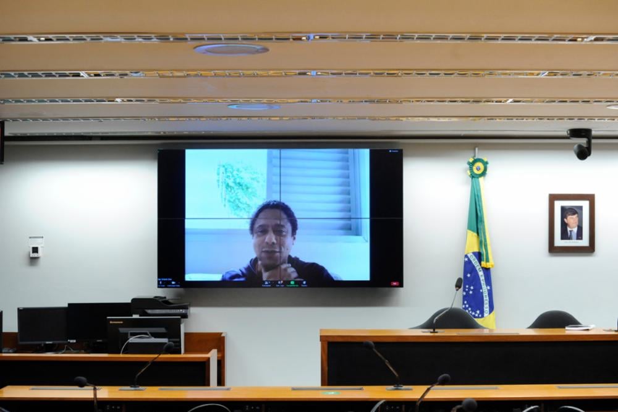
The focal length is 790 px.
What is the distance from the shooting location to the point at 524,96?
19.8 ft

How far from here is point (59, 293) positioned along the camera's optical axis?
28.7 feet

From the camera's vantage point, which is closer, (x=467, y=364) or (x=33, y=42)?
(x=33, y=42)

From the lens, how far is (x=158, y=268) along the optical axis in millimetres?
8352

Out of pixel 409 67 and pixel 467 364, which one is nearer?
pixel 409 67

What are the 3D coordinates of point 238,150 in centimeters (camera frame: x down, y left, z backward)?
(-59, 75, -841)

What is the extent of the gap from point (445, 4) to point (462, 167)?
5.26 m

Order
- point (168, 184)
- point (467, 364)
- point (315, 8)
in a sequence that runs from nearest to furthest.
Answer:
point (315, 8) → point (467, 364) → point (168, 184)

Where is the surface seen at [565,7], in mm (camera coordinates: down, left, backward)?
(-911, -1178, -3633)

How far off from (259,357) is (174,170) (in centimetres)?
221

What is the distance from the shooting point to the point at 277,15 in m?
3.77

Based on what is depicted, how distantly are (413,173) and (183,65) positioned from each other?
4298 mm

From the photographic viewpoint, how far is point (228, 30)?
4082mm

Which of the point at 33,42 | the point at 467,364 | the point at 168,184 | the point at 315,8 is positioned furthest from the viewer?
the point at 168,184

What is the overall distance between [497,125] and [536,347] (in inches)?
91.8

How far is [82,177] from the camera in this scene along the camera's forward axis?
8.73 meters

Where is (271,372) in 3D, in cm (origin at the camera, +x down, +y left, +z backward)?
(179, 40, -856)

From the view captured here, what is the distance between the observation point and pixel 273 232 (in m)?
8.41

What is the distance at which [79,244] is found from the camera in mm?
8719

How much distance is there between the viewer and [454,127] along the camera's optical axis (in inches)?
304

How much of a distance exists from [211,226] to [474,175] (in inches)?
114

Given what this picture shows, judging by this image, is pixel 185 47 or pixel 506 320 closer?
pixel 185 47

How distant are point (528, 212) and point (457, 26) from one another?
5.18 meters
